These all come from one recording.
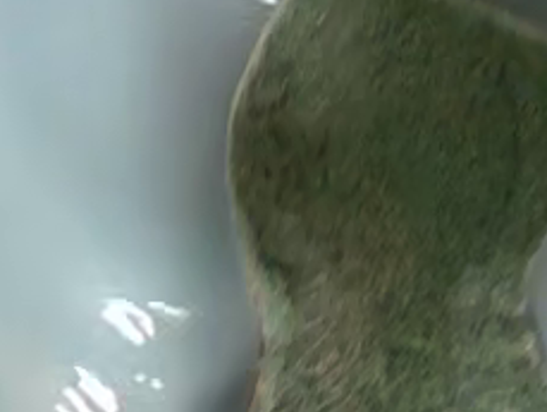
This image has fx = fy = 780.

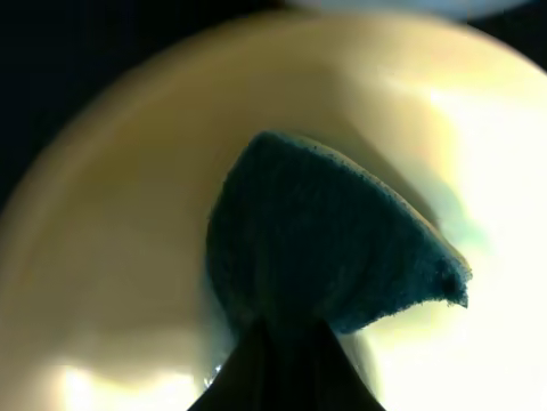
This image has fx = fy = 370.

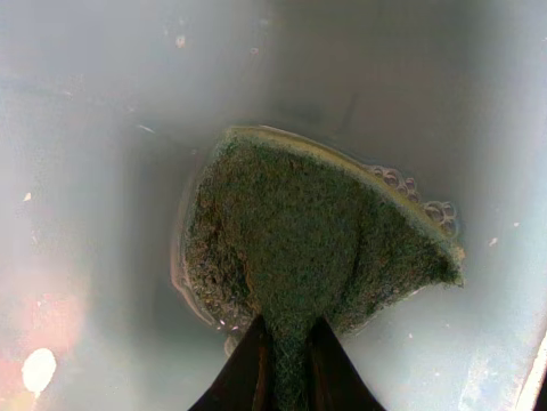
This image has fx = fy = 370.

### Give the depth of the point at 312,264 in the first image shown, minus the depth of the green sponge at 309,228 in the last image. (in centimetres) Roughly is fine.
5 cm

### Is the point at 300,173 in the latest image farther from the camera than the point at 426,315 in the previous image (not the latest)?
nope

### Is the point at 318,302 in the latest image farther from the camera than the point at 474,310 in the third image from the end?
nope

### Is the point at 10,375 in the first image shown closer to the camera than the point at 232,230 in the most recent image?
nope

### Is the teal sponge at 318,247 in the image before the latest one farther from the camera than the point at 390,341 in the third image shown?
nope

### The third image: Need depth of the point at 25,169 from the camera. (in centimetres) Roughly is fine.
9 cm

